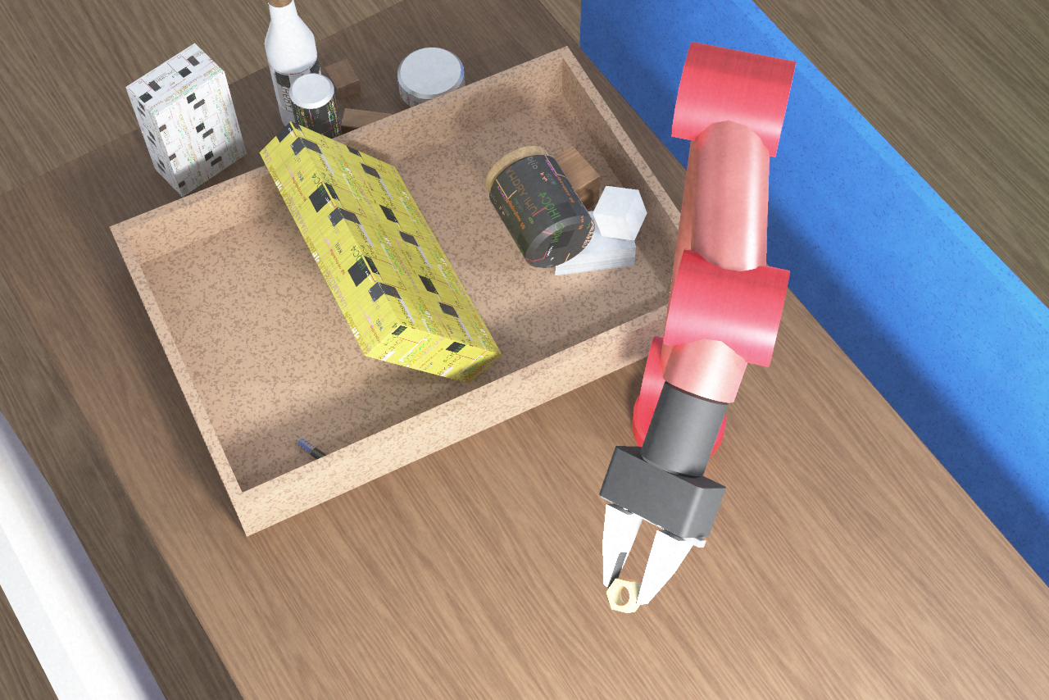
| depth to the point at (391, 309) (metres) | 1.61 |
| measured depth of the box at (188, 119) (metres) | 1.82 |
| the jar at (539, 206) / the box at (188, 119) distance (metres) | 0.43 |
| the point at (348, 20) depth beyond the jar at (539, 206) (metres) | 1.26 |
